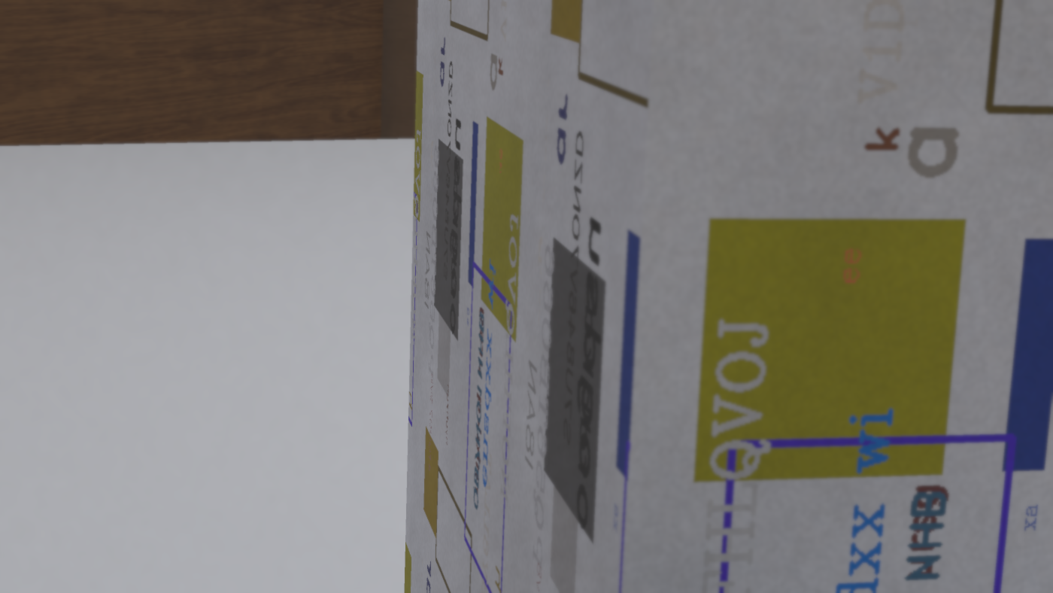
Tell me how far into the scene the surface at [961, 206] sits, measured from the camera. I need it in m. 0.186
Which is the more distant of the surface at [948, 7] and the surface at [387, 124]? surface at [387, 124]
What's the depth to the surface at [542, 120]? I need it in m. 0.227
From where this photo was taken, how far away is the surface at [617, 354]? I need it in m. 0.189
Quick one: depth of the surface at [563, 498]? I need it in m. 0.216
I want to know how far the surface at [961, 206] is from the surface at [915, 196]. I need it in m. 0.005
Find the depth of the surface at [915, 196]. I need it in m. 0.185
